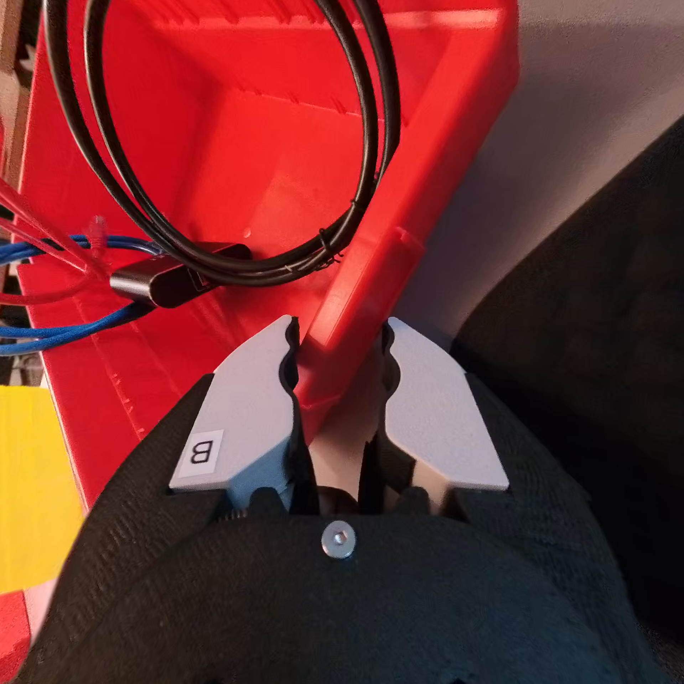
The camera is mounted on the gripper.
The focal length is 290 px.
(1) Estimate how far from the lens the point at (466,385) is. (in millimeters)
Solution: 87 mm
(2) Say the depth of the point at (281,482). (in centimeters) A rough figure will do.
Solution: 7 cm
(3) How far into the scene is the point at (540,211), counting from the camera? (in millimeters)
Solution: 117 mm
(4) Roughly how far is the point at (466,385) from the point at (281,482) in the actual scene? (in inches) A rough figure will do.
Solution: 2 in
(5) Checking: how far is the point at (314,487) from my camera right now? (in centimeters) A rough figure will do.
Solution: 13 cm
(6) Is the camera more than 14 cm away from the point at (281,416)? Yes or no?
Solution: no
